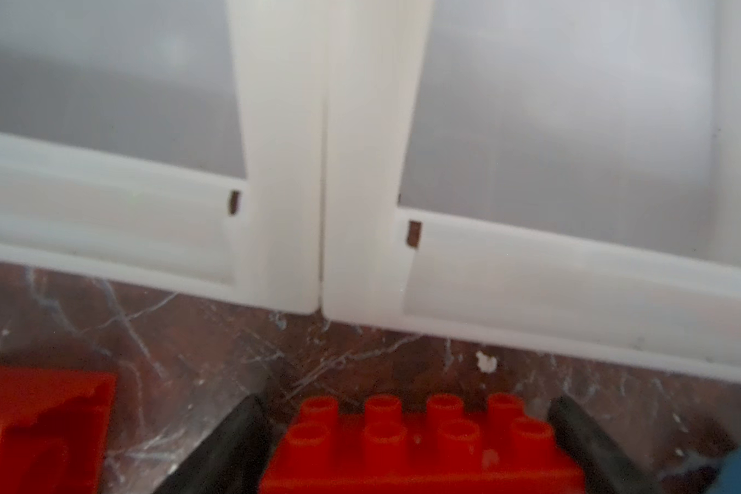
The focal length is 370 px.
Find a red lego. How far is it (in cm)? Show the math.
Pixel: (443, 467)
Opposite edges: (270, 461), (572, 461)
Apparent span = 572 - 270 = 302 px
Real span ≈ 6.2 cm
Distance from the camera = focal length * real span / apparent span = 370 * 6.2 / 302 = 7.6 cm
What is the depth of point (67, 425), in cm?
8.8
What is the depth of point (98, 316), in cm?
10.0
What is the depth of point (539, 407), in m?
0.11
